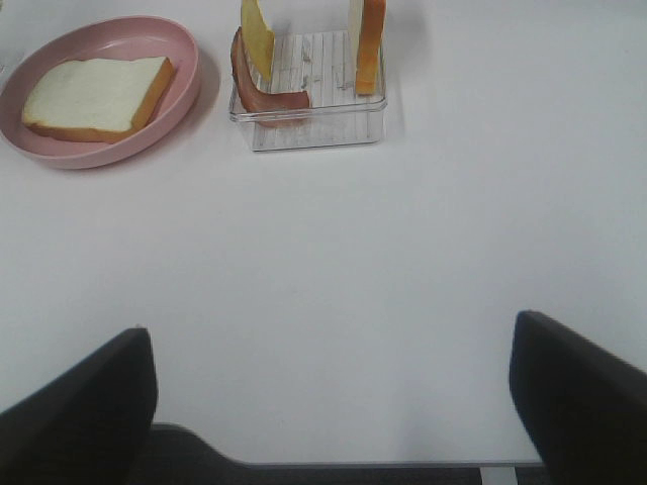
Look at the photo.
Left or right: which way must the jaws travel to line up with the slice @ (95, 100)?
Left

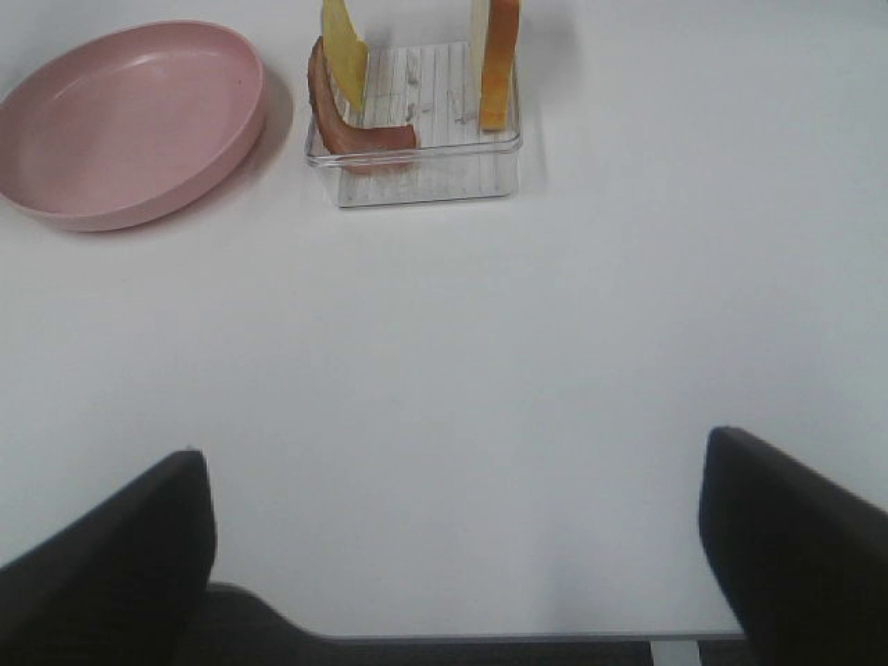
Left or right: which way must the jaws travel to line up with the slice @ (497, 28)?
Right

